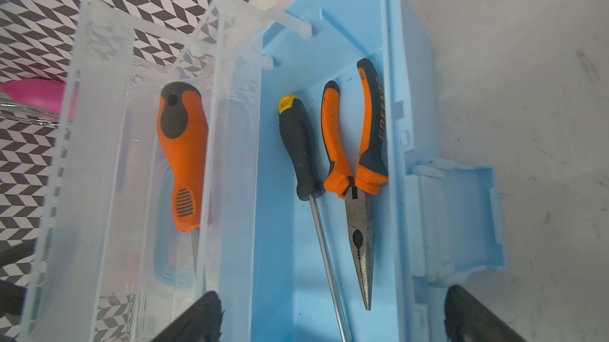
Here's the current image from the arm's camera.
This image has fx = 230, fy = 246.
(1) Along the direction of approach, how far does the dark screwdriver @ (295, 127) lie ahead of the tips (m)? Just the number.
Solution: 0.137
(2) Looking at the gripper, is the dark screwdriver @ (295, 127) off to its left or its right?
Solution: left
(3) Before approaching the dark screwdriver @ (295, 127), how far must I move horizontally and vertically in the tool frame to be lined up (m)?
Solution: 0.016 left, 0.026 up
